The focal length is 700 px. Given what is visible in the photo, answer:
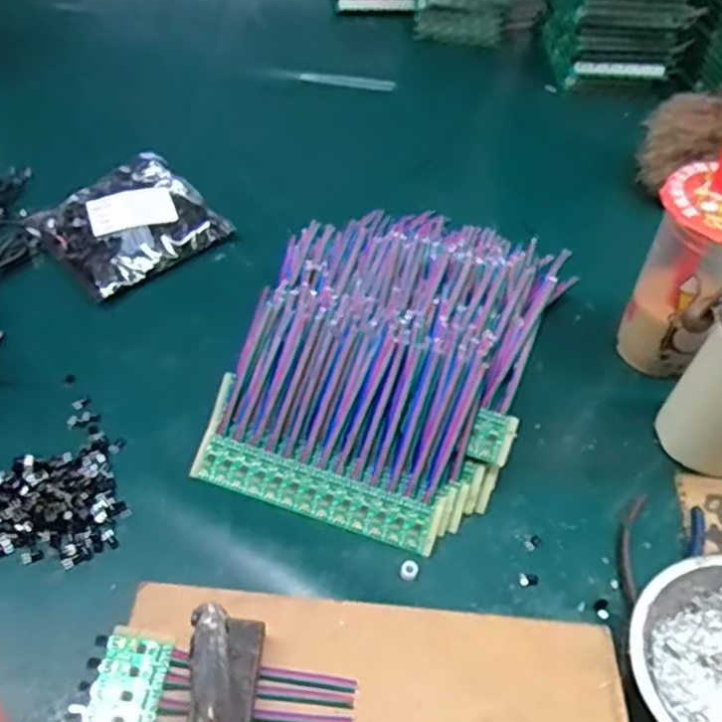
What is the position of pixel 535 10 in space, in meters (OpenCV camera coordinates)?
(0.210, -0.421, 0.912)

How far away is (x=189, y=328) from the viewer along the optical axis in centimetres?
55.8

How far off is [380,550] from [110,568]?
0.544ft

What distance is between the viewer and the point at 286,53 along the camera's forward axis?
0.859 metres

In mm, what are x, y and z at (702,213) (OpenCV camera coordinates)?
(212, -90, 460)

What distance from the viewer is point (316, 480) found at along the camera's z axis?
1.481 feet

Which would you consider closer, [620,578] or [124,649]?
[124,649]

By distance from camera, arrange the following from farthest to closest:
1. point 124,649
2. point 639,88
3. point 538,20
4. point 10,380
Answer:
point 538,20
point 639,88
point 10,380
point 124,649

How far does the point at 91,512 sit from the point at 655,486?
0.375 metres

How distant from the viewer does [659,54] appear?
0.801 metres

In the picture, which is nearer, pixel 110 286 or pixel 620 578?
pixel 620 578

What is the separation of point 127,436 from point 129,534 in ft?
0.257

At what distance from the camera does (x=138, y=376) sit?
1.698 feet

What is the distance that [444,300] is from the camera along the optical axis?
48.0cm

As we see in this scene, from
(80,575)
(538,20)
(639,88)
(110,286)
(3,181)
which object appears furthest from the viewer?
(538,20)

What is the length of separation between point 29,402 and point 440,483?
290 mm

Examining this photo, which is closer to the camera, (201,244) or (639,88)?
(201,244)

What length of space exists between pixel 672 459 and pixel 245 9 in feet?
2.262

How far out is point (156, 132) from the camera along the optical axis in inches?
30.84

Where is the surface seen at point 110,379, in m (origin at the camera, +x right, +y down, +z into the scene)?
(-0.186, 0.015, 0.511)

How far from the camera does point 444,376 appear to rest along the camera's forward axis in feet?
1.505

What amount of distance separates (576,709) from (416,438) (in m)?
0.183

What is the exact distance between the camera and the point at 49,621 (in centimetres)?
38.2
